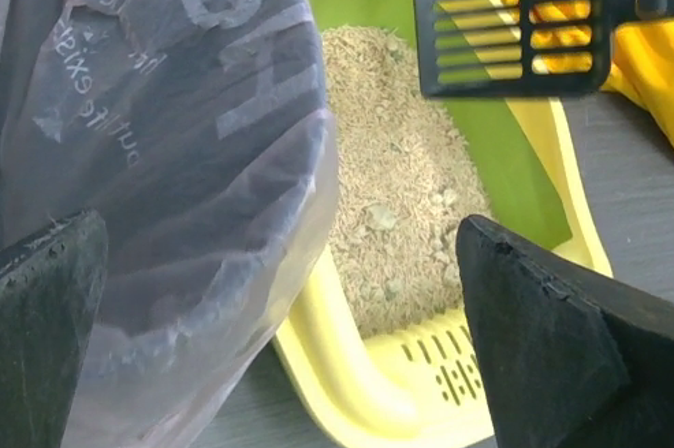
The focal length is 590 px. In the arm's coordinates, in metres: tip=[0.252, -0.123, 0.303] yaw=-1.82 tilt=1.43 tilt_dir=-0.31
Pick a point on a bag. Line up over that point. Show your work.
Bag: pixel (18, 48)
Going straight down, the gripper lands at: (249, 261)
Offset right in the image ≈ -0.092 m
Offset up in the image ≈ 0.125 m
Image right, in the arm's axes = (cos(yaw), sin(yaw)) = (cos(-1.82), sin(-1.82)) = (-0.247, -0.969)
Image up, in the arm's axes = (-sin(yaw), cos(yaw)) = (0.969, -0.247)
Move = offset right · image right + offset up · image up = -0.092 · (-0.247, -0.969) + 0.125 · (0.969, -0.247) = (0.144, 0.058) m
Target = tip + move = (0.252, -0.123) + (0.144, 0.058) = (0.396, -0.065) m
Distance to move = √(0.144² + 0.058²) = 0.155 m
Lined up already (within 0.02 m)? 0.155 ≥ 0.02, so no
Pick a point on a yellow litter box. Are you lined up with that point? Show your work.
Yellow litter box: pixel (388, 387)
Going straight down, the gripper lands at: (249, 261)
Offset right in the image ≈ 0.131 m
Offset up in the image ≈ -0.002 m
Image right, in the arm's axes = (cos(yaw), sin(yaw)) = (cos(-1.82), sin(-1.82)) = (-0.247, -0.969)
Image up, in the arm's axes = (-sin(yaw), cos(yaw)) = (0.969, -0.247)
Move = offset right · image right + offset up · image up = 0.131 · (-0.247, -0.969) + (-0.002) · (0.969, -0.247) = (-0.034, -0.126) m
Target = tip + move = (0.252, -0.123) + (-0.034, -0.126) = (0.218, -0.249) m
Distance to move = √((-0.034)² + (-0.126)²) = 0.131 m
Lined up (within 0.02 m)? 0.131 ≥ 0.02, so no
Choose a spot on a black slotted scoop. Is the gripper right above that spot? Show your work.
Black slotted scoop: pixel (521, 4)
Going straight down, the gripper lands at: (249, 261)
Offset right in the image ≈ 0.172 m
Offset up in the image ≈ 0.195 m
Image right, in the arm's axes = (cos(yaw), sin(yaw)) = (cos(-1.82), sin(-1.82)) = (-0.247, -0.969)
Image up, in the arm's axes = (-sin(yaw), cos(yaw)) = (0.969, -0.247)
Move = offset right · image right + offset up · image up = 0.172 · (-0.247, -0.969) + 0.195 · (0.969, -0.247) = (0.146, -0.215) m
Target = tip + move = (0.252, -0.123) + (0.146, -0.215) = (0.398, -0.338) m
Distance to move = √(0.146² + (-0.215)²) = 0.260 m
Lined up (within 0.02 m)? 0.260 ≥ 0.02, so no
